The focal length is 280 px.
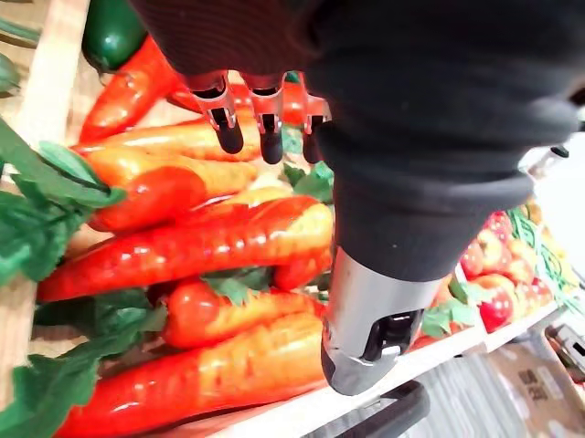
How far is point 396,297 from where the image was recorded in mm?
68

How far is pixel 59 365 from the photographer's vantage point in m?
0.101

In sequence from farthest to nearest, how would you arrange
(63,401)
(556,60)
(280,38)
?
(63,401), (280,38), (556,60)

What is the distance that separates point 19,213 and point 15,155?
0.74 inches

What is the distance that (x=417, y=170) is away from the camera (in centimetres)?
5.0

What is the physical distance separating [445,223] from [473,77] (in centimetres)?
2.6

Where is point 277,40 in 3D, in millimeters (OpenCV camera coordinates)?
(-5, -42, 62)

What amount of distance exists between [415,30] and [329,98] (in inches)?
0.71

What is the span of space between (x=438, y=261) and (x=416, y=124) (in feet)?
0.105

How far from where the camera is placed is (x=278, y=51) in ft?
0.213

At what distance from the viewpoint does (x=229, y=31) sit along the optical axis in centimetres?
6.3

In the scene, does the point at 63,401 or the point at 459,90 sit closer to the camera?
the point at 459,90

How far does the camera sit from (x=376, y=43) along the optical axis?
4.3 cm

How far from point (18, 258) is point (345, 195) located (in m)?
0.108

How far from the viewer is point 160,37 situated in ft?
0.229

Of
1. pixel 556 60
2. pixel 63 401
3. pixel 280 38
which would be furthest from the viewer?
pixel 63 401

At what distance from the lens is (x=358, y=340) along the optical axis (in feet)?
0.262

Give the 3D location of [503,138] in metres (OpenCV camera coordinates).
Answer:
(0.033, -0.015, 0.045)

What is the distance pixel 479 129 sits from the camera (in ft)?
0.145

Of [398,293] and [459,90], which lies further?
[398,293]

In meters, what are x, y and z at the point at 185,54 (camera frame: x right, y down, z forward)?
(-0.030, -0.046, 0.073)

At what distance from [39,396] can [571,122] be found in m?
0.160

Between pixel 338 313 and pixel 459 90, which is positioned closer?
pixel 459 90
